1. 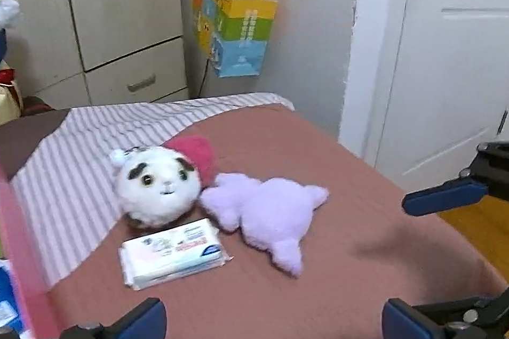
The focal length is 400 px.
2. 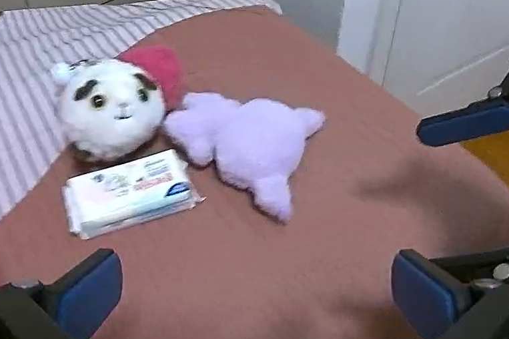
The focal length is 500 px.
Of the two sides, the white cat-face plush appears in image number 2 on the left.
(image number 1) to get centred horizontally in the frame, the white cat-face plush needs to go right.
